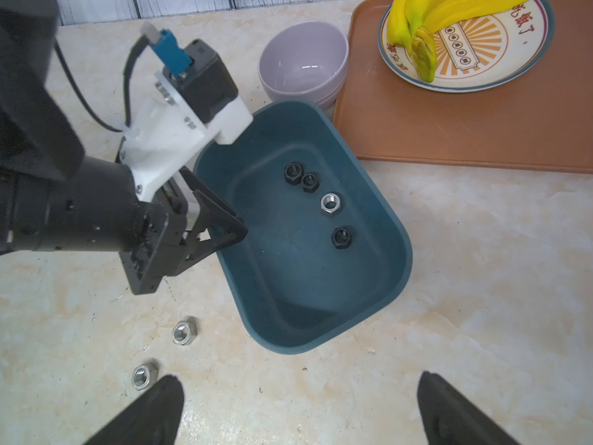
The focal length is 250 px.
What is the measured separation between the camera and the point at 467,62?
0.32 m

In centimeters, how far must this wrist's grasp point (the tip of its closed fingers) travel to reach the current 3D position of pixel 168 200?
12.7

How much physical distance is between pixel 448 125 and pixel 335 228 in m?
0.18

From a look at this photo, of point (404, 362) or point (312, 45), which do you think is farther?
point (312, 45)

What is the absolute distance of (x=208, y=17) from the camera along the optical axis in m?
0.50

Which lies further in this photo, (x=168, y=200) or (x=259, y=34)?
(x=259, y=34)

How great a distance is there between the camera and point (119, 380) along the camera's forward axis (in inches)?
11.43

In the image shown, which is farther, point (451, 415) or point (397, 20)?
point (397, 20)

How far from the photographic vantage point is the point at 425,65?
29.4 centimetres

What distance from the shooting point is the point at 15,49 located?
0.08m

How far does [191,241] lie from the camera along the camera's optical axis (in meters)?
0.17

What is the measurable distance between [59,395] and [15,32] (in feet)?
1.29

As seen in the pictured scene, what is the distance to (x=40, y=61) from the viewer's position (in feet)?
0.28

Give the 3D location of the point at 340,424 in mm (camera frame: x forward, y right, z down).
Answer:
(228, 42, 181)

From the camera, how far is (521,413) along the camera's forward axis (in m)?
0.20

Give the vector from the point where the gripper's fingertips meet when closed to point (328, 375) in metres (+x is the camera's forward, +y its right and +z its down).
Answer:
(0.153, 0.030, 0.090)

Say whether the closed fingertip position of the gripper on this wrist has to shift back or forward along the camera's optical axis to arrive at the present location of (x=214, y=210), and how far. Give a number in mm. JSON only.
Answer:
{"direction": "forward", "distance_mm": 101}

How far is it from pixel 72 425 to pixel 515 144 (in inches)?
23.34

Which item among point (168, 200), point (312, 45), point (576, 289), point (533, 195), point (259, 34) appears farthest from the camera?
point (259, 34)

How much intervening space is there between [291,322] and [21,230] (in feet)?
0.71

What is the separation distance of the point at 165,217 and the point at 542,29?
0.43 metres

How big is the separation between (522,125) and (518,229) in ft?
0.39

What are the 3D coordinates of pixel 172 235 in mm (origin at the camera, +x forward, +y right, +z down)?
(158, -78, 8)

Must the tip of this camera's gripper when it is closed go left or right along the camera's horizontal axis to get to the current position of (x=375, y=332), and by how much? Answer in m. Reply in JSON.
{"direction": "right", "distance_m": 0.079}

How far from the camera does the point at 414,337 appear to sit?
0.788ft

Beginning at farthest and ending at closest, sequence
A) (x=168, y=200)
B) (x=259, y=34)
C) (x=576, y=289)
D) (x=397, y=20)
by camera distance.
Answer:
(x=259, y=34)
(x=397, y=20)
(x=576, y=289)
(x=168, y=200)

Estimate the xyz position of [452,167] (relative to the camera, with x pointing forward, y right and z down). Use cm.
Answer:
(29.1, 18.2, -5.8)
